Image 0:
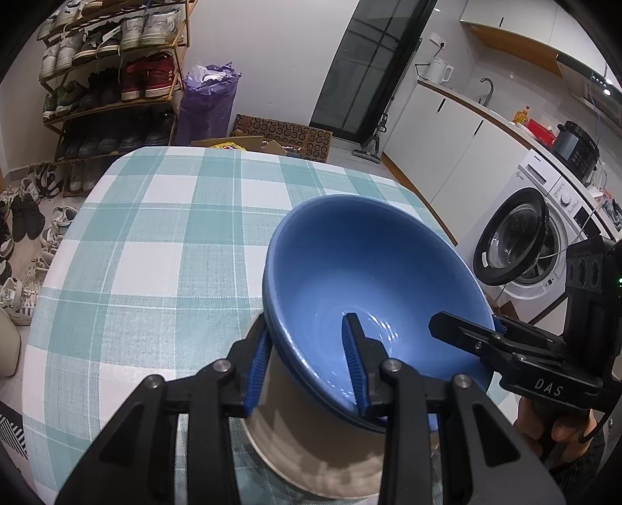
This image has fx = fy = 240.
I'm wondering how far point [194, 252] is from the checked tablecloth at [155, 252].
~4.6 cm
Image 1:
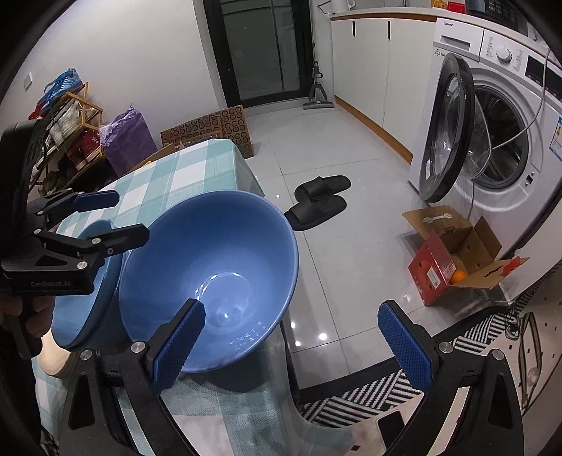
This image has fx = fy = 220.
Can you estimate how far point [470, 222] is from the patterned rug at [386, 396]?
~66.3 cm
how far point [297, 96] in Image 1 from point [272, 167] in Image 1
~100.7 cm
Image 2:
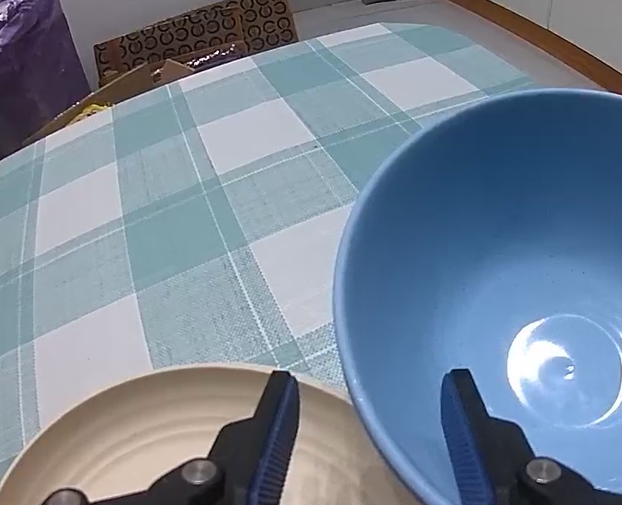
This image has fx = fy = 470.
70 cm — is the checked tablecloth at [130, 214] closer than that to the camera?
Yes
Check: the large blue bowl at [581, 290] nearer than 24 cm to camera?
Yes
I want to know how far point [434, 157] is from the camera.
~16.6 cm
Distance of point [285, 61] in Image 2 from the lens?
~43.1 cm
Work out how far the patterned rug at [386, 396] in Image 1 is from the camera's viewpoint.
~46.5 cm
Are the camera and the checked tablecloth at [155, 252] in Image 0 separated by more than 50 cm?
No
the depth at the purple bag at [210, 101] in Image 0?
~60.8 cm
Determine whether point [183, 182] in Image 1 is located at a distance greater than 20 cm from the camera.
Yes
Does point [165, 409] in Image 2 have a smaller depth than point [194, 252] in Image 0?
Yes
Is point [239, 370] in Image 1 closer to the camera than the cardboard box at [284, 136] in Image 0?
Yes
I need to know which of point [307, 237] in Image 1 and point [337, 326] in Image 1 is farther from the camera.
Point [307, 237] in Image 1
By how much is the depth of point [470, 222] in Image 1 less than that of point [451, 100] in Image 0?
57.8 cm
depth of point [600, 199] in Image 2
~17.5 cm
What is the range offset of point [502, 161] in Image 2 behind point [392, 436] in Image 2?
~7.3 cm
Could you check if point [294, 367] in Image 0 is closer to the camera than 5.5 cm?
No
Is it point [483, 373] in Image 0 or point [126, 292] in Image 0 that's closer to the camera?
Point [483, 373] in Image 0
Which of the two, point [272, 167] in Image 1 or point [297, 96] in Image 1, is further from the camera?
Point [297, 96] in Image 1
